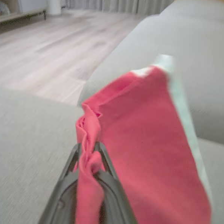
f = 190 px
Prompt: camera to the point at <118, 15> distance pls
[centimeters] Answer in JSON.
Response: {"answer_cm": 321}

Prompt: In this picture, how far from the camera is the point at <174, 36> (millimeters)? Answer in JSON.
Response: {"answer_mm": 837}

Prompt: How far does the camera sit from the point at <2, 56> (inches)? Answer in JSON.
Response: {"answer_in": 63}

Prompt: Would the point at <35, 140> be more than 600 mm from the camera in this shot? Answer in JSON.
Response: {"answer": false}

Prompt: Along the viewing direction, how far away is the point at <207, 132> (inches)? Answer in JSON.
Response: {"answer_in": 19}

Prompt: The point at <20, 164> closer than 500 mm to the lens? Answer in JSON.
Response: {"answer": true}

